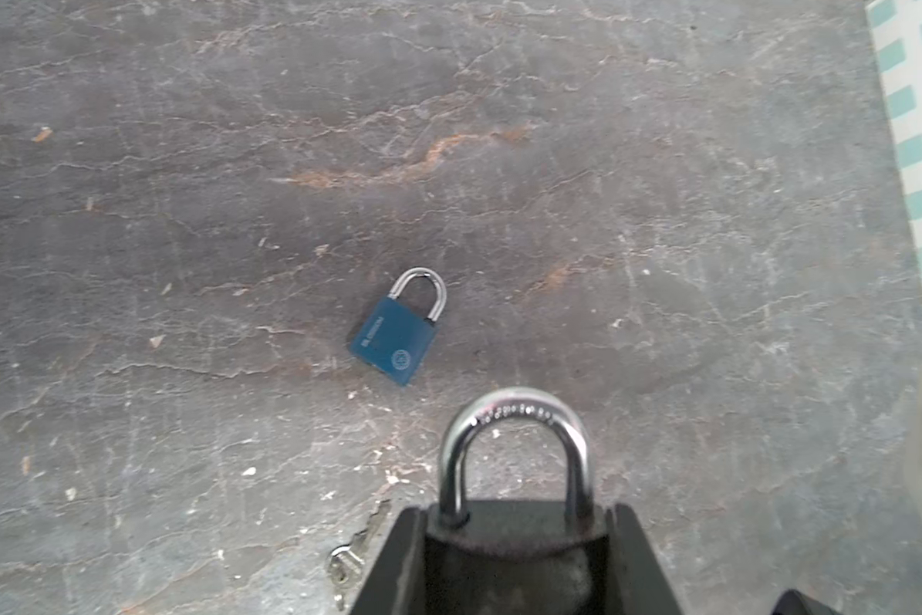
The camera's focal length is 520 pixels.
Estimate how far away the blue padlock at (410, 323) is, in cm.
29.2
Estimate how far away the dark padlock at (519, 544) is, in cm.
8.3
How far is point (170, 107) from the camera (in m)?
0.284
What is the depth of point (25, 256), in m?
0.244
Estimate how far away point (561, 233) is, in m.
0.366
